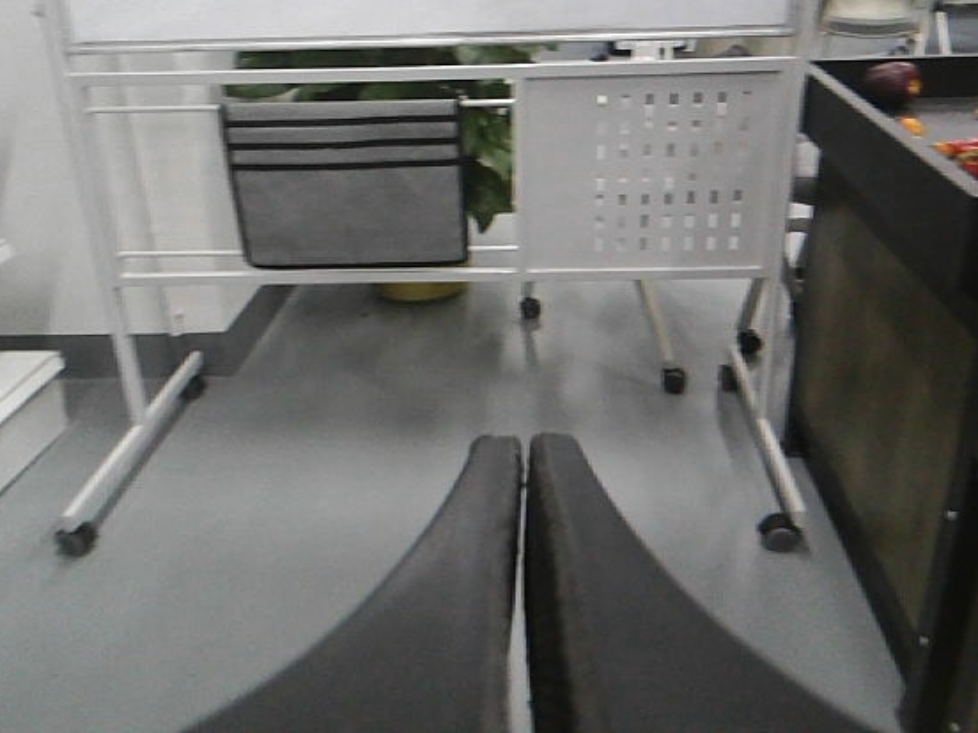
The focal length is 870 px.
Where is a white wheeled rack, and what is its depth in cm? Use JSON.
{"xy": [654, 165], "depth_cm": 150.3}
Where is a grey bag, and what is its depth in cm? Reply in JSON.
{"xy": [339, 183], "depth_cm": 151.8}
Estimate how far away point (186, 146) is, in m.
1.889
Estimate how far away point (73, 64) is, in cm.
147.9
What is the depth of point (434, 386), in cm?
203.7
